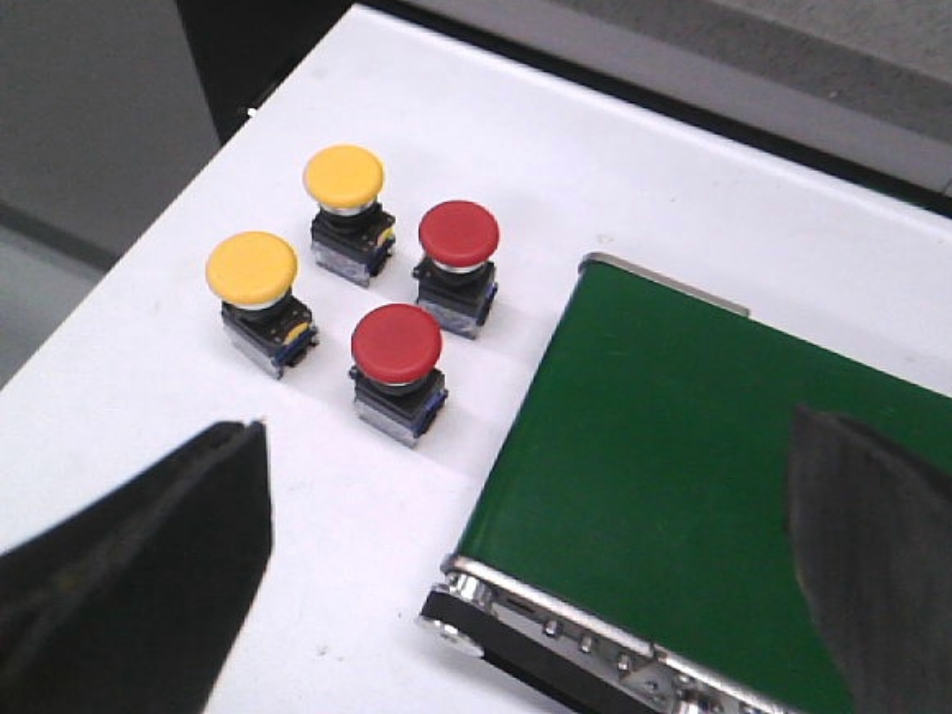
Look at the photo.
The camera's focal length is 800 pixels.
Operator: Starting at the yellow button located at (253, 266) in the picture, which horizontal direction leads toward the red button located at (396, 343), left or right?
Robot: right
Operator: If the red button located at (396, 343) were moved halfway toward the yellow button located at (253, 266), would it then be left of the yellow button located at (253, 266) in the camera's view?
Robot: no
